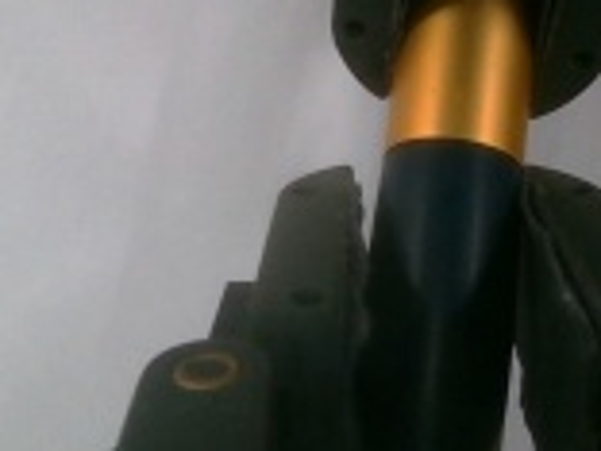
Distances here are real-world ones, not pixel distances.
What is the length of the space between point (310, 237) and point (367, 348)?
1.3 cm

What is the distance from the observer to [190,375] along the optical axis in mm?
67

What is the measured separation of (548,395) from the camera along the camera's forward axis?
7.8cm

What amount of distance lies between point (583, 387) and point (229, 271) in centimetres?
8.6

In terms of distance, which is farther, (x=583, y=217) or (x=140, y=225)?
(x=140, y=225)

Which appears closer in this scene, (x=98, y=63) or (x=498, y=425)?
(x=498, y=425)

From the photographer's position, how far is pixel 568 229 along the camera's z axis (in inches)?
3.16

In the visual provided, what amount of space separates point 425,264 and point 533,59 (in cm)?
2.8

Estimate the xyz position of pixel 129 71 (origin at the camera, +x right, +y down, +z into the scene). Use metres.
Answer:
(-0.031, -0.029, 0.156)

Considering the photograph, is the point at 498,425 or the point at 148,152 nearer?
the point at 498,425

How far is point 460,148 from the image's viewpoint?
3.31 inches

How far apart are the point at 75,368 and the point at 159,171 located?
0.037 m

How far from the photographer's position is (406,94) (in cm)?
8.9

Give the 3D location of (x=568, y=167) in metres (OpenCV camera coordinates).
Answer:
(0.053, -0.011, 0.160)

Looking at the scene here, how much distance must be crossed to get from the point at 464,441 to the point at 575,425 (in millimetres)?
12

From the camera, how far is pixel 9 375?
0.455 ft

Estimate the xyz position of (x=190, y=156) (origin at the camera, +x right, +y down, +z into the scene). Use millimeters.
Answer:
(-20, -13, 153)

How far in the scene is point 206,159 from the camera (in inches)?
6.03

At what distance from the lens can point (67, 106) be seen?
15.3 centimetres

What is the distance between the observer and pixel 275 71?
0.524 feet
